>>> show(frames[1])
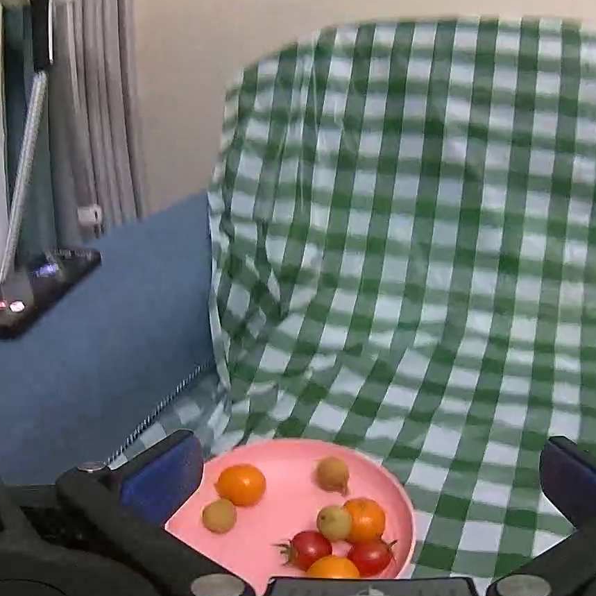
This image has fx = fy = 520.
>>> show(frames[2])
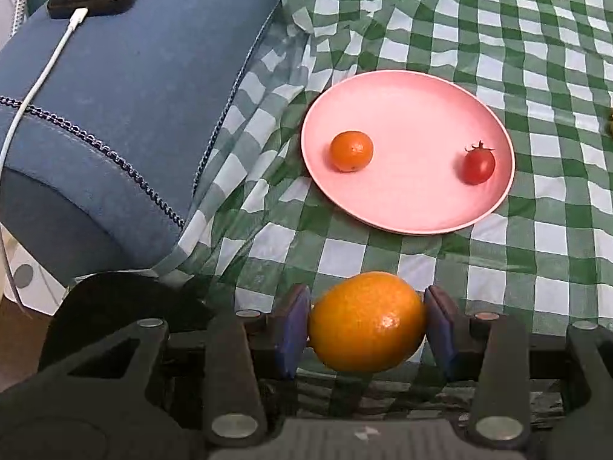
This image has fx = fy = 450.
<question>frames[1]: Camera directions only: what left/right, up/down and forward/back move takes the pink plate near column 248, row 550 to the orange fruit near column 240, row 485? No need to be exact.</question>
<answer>left: 1 cm, up: 4 cm and forward: 4 cm</answer>
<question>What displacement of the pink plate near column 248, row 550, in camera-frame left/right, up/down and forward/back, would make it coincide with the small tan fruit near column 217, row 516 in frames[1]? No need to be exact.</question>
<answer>left: 3 cm, up: 2 cm and forward: 1 cm</answer>
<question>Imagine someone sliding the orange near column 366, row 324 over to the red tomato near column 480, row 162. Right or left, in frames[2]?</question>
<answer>right</answer>
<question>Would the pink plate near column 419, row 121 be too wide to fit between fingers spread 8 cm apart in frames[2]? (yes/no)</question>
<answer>yes</answer>
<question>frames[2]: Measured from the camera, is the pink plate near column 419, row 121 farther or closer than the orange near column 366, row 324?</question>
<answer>farther</answer>
